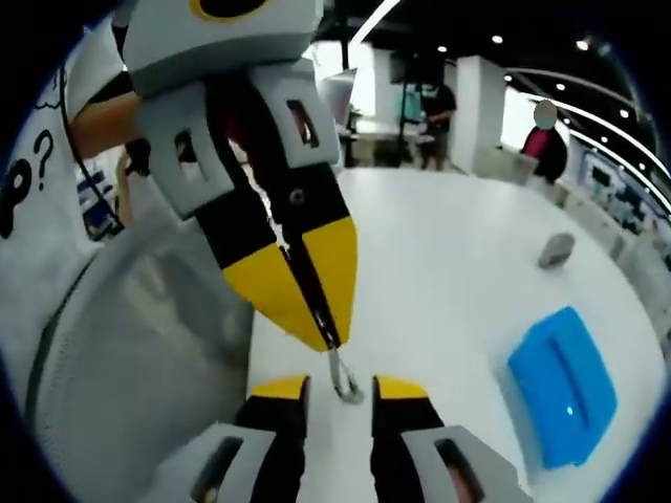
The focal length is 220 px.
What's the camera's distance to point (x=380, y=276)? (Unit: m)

roughly 0.290 m

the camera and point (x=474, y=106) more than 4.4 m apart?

no

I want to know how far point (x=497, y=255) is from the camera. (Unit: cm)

roughly 32.7 cm

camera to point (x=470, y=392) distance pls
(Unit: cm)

roughly 16.3 cm

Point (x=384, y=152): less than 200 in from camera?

yes

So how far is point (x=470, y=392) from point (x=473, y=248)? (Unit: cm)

roughly 25.9 cm

